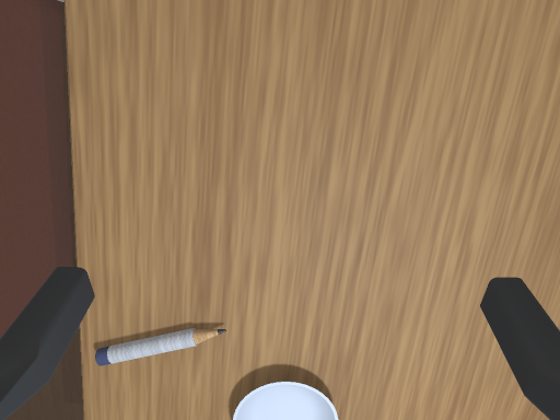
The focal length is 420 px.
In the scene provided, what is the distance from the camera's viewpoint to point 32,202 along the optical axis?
0.853 metres

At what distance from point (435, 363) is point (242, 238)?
0.221 metres

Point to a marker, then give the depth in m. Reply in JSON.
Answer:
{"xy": [153, 346], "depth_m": 0.375}

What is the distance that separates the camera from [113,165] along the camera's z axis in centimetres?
34.0

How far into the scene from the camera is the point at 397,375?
404mm

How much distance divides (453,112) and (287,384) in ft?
0.897

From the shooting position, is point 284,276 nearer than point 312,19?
No

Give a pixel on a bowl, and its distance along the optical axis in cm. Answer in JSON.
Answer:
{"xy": [286, 404], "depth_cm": 40.9}

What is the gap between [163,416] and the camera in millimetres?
418

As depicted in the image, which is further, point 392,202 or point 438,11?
point 392,202

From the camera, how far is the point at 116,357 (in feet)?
1.239

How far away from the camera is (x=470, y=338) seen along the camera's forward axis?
391 millimetres

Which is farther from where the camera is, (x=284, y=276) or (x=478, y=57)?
(x=284, y=276)

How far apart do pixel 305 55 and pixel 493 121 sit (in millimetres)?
156

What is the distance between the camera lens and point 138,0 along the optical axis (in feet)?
0.993

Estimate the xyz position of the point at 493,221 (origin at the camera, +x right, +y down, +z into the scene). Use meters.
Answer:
(0.181, 0.010, 0.355)

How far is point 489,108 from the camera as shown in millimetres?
327

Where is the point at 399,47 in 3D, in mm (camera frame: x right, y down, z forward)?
(89, -121, 313)

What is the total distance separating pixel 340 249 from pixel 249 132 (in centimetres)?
12.6
